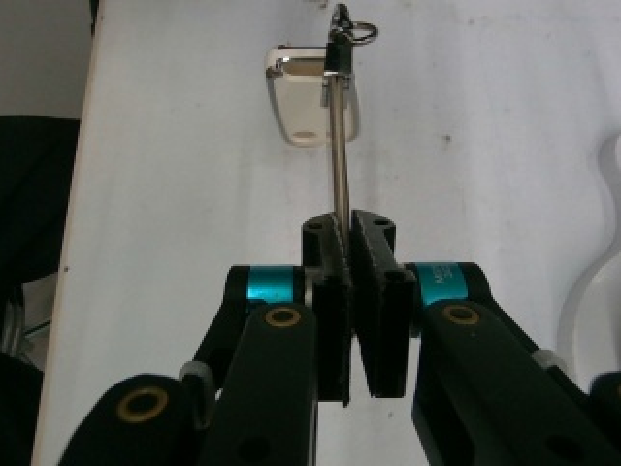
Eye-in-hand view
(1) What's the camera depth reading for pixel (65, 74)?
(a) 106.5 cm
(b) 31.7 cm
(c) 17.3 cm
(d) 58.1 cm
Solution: a
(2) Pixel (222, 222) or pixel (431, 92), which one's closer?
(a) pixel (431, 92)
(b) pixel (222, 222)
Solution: b
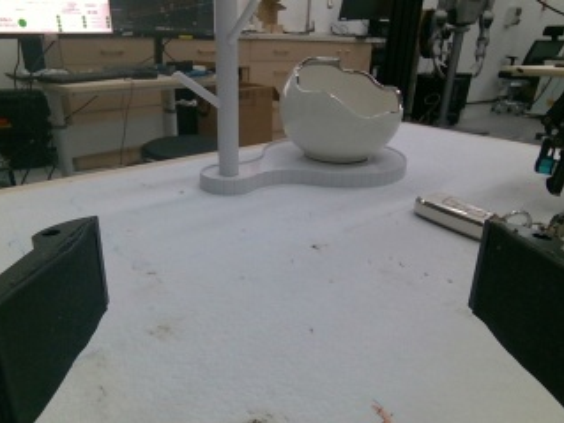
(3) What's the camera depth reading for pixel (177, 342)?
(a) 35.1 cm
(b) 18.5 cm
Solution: b
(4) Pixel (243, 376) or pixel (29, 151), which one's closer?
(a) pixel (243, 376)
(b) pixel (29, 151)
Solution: a
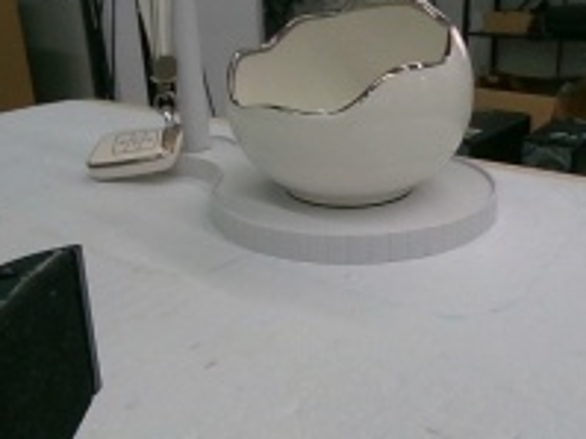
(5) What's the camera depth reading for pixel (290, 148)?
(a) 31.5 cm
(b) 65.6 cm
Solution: a
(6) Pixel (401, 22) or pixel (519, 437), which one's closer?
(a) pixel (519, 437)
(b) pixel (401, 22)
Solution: a
